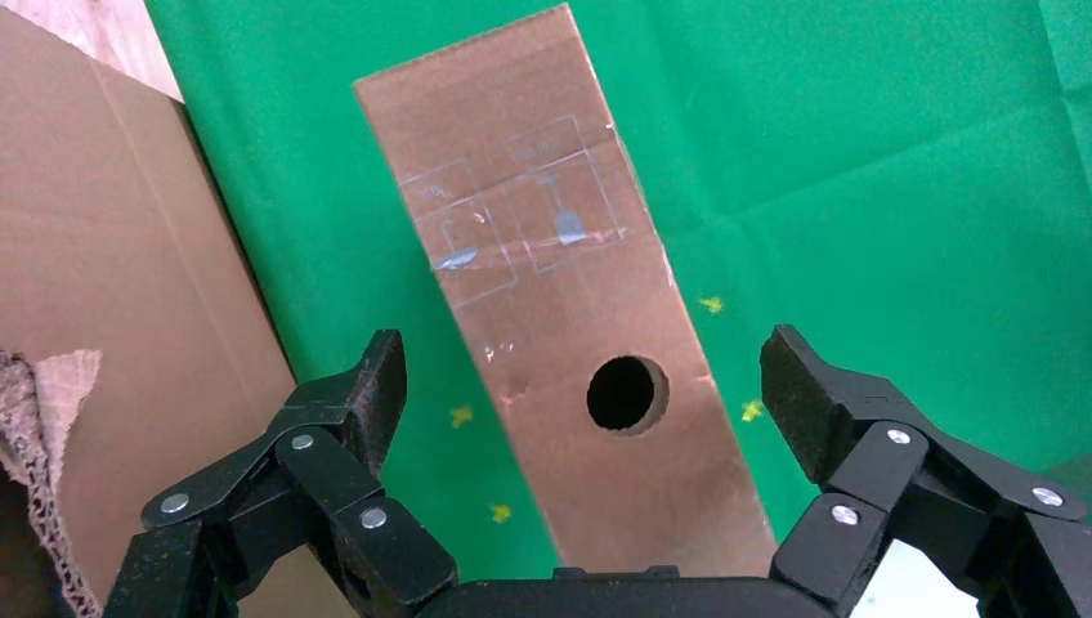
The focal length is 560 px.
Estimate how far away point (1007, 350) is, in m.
0.416
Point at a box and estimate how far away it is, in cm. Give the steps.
Pixel: (487, 115)
Edge pixels: (475, 360), (674, 283)
Apparent span = sqrt((674 - 475)^2 + (360 - 283)^2) = 213 px
True span ≈ 5.3 cm
Depth = focal length * true span / apparent span = 560 * 5.3 / 213 = 13.9 cm
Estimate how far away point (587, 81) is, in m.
0.131
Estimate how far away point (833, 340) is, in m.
0.399
